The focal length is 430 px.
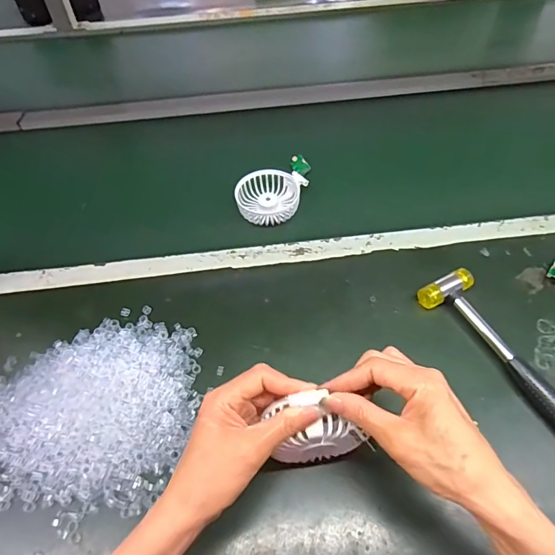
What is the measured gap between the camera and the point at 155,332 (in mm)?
471

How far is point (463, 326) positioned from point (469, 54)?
0.998 meters

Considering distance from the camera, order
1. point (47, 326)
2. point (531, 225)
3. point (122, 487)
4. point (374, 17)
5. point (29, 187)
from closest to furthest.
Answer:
point (122, 487)
point (47, 326)
point (531, 225)
point (29, 187)
point (374, 17)

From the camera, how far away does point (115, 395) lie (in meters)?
0.413

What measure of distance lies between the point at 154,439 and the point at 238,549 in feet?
0.385

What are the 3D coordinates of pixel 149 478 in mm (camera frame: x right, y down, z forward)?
(-112, 178, 389)

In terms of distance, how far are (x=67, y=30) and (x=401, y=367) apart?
3.552 feet

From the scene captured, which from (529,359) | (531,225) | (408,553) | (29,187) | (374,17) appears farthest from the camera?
(374,17)

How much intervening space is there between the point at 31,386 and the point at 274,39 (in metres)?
1.014

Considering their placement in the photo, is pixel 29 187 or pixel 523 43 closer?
pixel 29 187

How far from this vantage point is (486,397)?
0.424m

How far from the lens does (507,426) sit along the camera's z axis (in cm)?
40.9

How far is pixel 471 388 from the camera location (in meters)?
0.431

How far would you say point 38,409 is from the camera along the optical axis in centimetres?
41.0

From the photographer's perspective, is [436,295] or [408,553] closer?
[408,553]

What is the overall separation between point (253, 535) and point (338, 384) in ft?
0.512

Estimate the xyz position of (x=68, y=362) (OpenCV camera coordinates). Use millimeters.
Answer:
(-207, 85, 441)

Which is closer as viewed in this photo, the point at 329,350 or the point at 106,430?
the point at 106,430

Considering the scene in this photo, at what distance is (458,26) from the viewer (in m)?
1.097

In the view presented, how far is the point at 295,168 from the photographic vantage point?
26.15 inches

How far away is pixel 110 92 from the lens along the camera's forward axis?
126.0 centimetres

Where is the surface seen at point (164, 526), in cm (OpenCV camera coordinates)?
(-7.4, 16.5, 29.2)

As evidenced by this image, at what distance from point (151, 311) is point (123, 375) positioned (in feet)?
0.290
